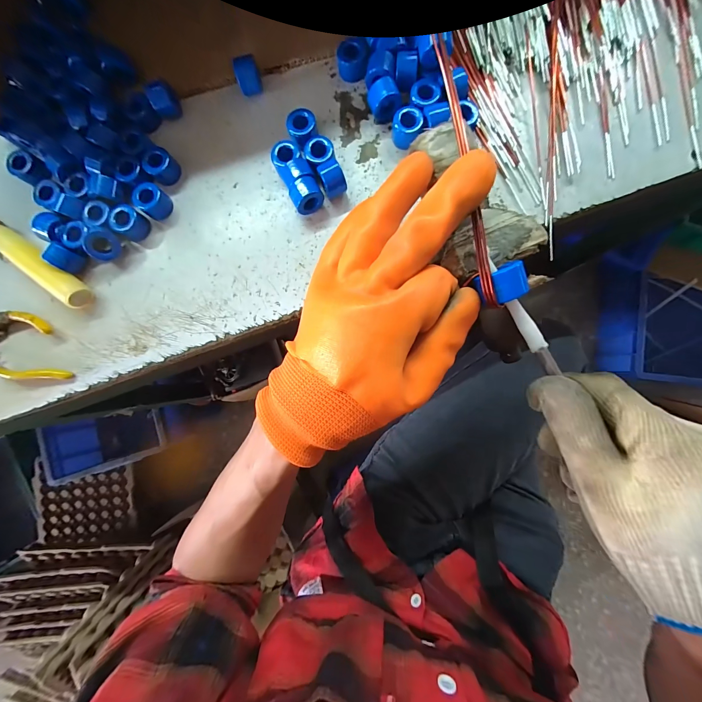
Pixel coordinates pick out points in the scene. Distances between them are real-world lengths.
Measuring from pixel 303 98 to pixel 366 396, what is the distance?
1.013ft

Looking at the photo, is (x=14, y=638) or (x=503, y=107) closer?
(x=503, y=107)

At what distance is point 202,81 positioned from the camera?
307mm

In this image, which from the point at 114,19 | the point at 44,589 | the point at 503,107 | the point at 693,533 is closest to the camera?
the point at 693,533

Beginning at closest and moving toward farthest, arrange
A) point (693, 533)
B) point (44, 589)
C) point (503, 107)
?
point (693, 533), point (503, 107), point (44, 589)

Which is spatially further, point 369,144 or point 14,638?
point 14,638

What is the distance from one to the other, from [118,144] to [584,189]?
0.431 m

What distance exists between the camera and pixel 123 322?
0.288 metres

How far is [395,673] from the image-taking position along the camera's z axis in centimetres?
22.0

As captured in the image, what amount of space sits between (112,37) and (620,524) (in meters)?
0.580

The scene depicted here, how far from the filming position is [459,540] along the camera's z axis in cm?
38.2

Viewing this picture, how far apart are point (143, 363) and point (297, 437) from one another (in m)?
0.187

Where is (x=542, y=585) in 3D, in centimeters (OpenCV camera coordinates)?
(23.9, 29.2, 37.5)

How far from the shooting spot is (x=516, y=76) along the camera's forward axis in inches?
11.00

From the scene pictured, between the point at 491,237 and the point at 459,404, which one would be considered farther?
the point at 459,404

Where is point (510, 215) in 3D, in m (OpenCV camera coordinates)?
(0.100, -0.085, 0.188)

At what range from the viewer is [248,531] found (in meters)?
0.252

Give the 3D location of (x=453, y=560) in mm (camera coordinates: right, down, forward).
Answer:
(124, 252, 363)

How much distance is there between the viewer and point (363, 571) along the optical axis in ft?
1.157

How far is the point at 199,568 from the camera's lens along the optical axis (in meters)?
0.269

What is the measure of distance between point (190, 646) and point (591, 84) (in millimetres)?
572

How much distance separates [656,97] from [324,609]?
1.900 feet

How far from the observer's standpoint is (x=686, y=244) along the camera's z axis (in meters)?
0.827
